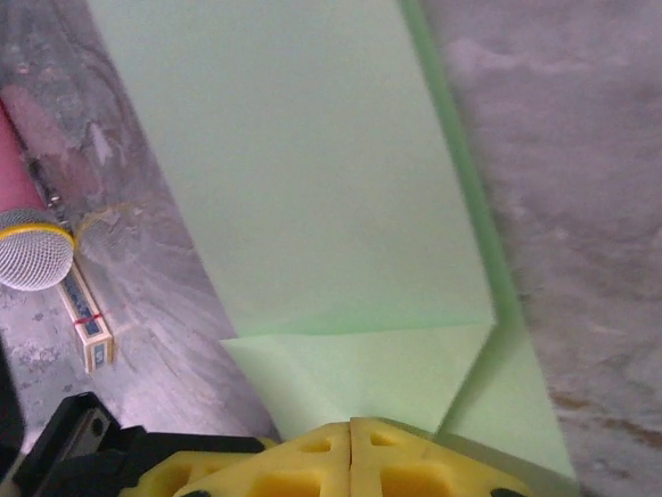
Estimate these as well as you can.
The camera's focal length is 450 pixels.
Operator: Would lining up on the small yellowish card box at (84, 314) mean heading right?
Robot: no
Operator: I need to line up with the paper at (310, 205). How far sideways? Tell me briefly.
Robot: 0.3 in left to line up with the paper at (310, 205).
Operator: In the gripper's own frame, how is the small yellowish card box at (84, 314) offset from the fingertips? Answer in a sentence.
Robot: The gripper should go 7.5 in left, 3.6 in down and 8.3 in forward.
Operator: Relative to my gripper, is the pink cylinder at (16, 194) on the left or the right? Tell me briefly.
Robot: My answer: left.
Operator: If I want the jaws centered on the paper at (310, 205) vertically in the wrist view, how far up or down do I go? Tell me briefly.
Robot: 1.7 in up relative to the gripper axis.
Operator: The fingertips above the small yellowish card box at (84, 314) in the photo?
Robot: No.
